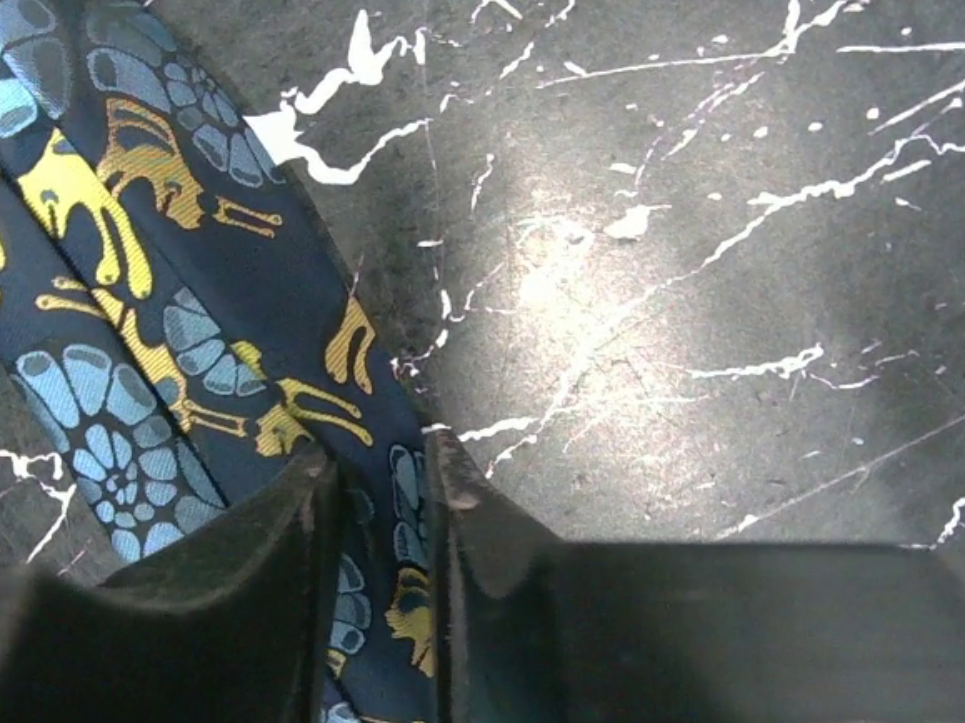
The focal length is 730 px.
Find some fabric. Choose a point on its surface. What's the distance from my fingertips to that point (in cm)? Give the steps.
Where the fingertips would meet: pixel (381, 444), depth ~ 14.9 cm
Fabric: pixel (120, 234), depth ~ 14.2 cm
Forward = object depth - fingertip depth = 14.2 - 14.9 = -0.7 cm
Right of the fingertips ~ -5.1 cm
Down from the fingertips ~ -4.2 cm
Total distance = sqrt(forward**2 + right**2 + down**2) = sqrt((-0.7)**2 + (-5.1)**2 + (-4.2)**2) = 6.6 cm
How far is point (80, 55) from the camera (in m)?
0.136
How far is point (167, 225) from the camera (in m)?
0.141
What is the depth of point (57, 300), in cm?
14.6
